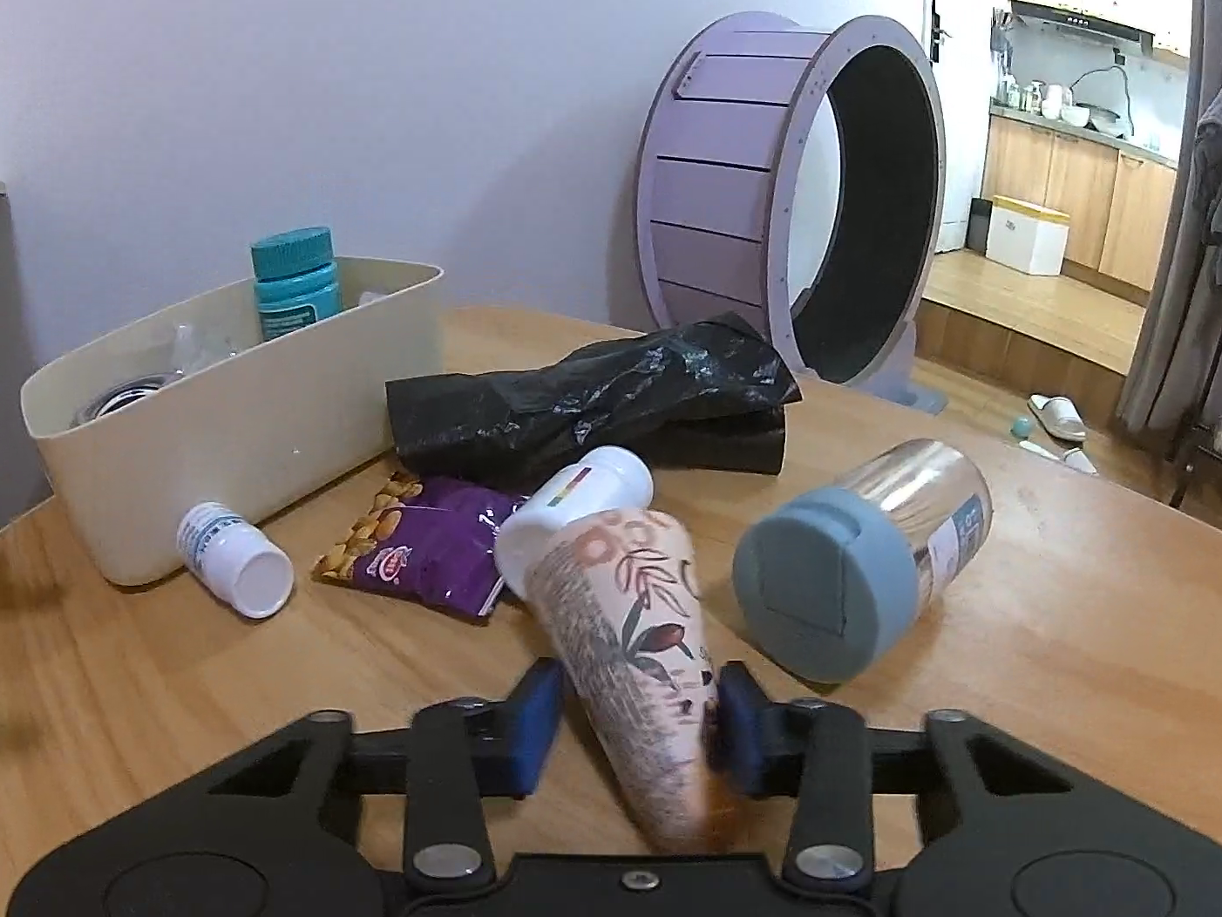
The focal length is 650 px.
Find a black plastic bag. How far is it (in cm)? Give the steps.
Position in the image: (697, 395)
Opposite edges: (389, 413), (800, 391)
Apparent size = √((800 − 389)² + (413 − 391)²) = 412 px
Actual size ≈ 15.5 cm
Distance from the camera = focal length × actual size / apparent size = 650 × 15.5 / 412 = 24.5 cm
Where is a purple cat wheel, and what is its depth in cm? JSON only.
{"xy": [736, 107], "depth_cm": 85.0}
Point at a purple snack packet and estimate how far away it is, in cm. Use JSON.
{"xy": [426, 540], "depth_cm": 20.1}
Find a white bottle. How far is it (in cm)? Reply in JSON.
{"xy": [222, 548], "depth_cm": 17.5}
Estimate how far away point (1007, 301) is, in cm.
185.9
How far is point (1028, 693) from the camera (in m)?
0.163
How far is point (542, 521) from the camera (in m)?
0.168
